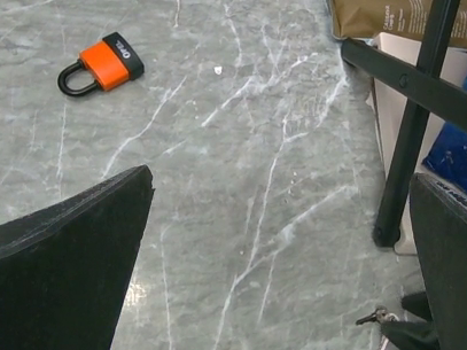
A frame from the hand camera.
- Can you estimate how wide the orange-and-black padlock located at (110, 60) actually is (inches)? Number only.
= 1.7
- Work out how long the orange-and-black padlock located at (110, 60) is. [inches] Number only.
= 2.8
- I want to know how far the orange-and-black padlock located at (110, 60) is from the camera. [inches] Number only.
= 16.2
